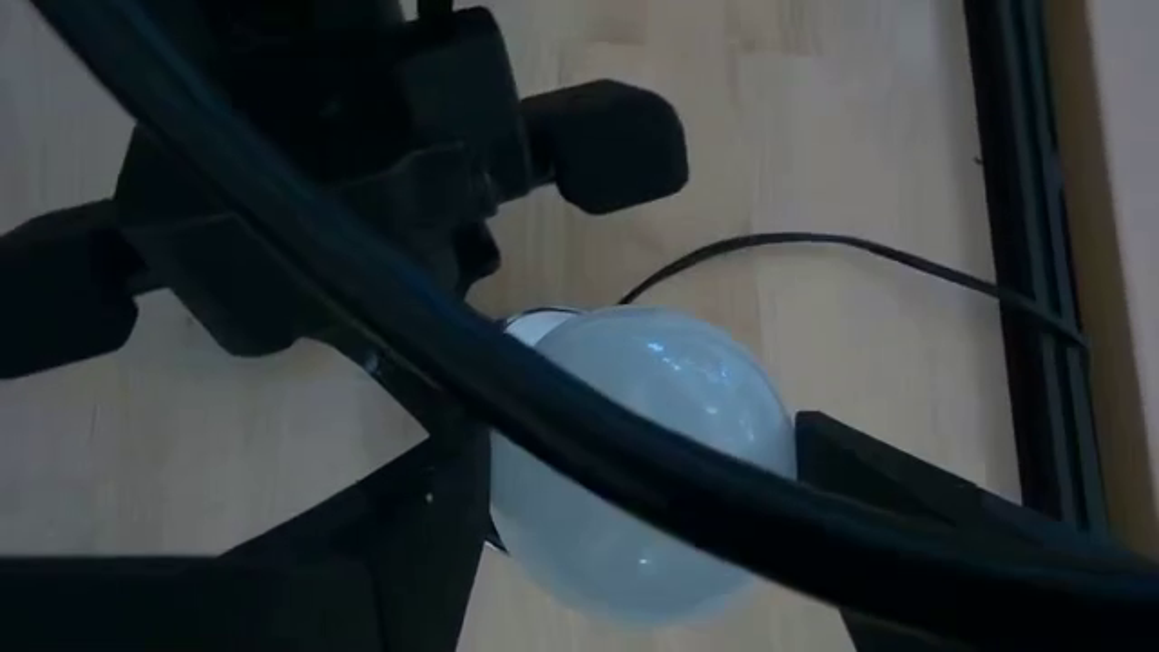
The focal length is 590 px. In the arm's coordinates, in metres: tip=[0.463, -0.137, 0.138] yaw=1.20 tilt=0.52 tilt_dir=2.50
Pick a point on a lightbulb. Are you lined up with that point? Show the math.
Lightbulb: at (565, 531)
Spot straight below the gripper: (644, 428)
Error right in the image: about -0.015 m
Error up in the image: about -0.017 m
Image right, in the arm's axes = (cos(yaw), sin(yaw)) = (cos(1.20), sin(1.20)) = (0.362, 0.932)
Image up, in the arm's axes = (-sin(yaw), cos(yaw)) = (-0.932, 0.362)
Move = error right * image right + error up * image up = -0.015 * (0.362, 0.932) + (-0.017) * (-0.932, 0.362) = (0.010, -0.020) m
Target = tip + move = (0.463, -0.137) + (0.010, -0.020) = (0.473, -0.157) m
Length of the move = sqrt(0.010^2 + (-0.020)^2) = 0.022 m
Lined up (within 0.02 m)? 0.022 >= 0.02, so no
